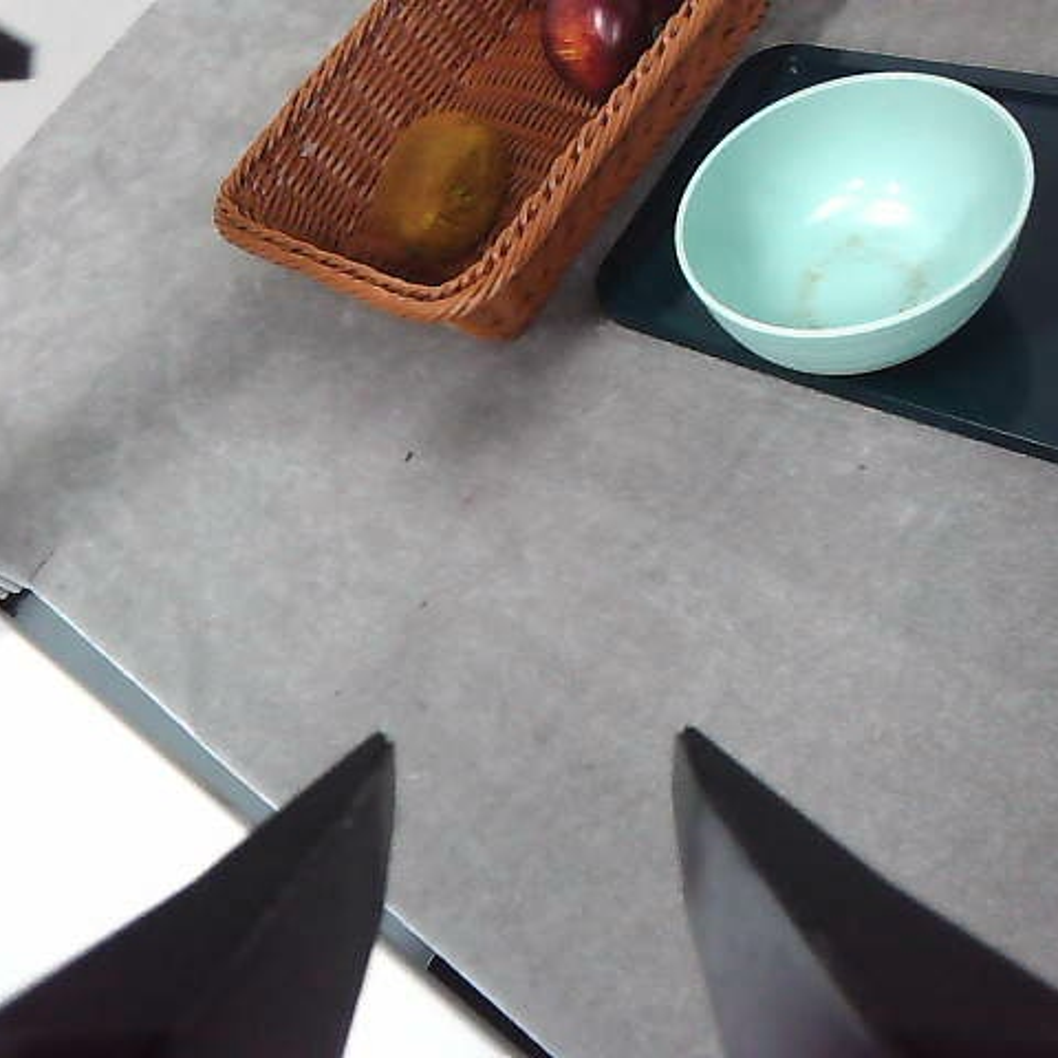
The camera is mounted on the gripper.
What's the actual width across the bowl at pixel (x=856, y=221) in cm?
11.8 centimeters
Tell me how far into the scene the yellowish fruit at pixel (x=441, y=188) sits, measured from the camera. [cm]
44.8 centimeters
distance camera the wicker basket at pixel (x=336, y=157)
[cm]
52.2 centimeters
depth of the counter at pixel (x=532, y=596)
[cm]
39.1 centimeters
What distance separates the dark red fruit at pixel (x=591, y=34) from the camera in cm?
44.3 centimeters
